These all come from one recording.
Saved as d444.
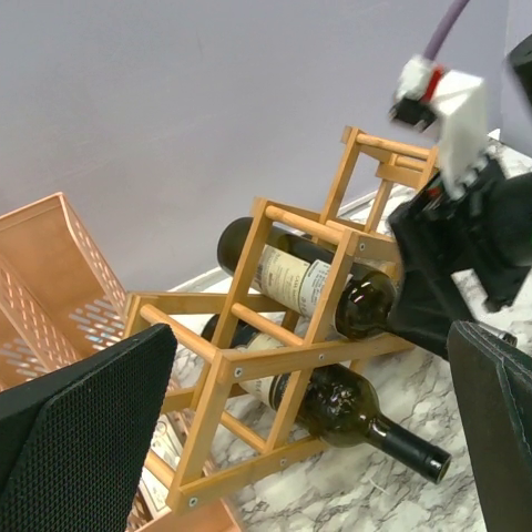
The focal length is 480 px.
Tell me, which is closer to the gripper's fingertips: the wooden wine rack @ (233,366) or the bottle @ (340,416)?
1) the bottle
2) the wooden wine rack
2
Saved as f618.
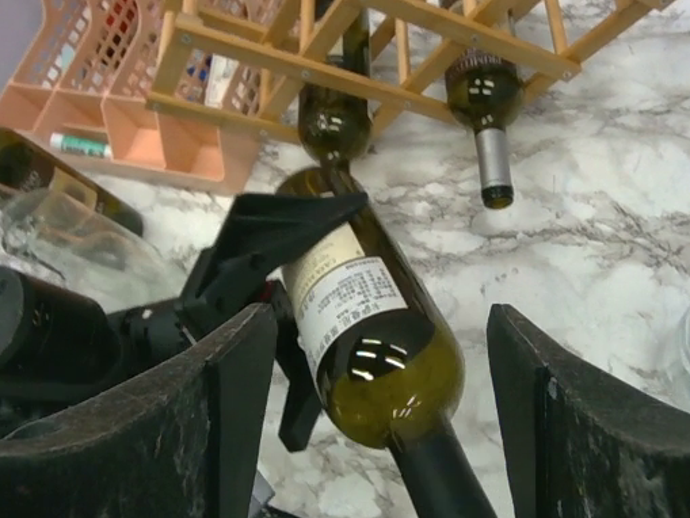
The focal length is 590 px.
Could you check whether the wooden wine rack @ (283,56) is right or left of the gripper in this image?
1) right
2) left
2
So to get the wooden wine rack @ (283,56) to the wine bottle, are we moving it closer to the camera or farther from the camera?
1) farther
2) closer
2
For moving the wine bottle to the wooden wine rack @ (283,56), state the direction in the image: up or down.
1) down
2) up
2
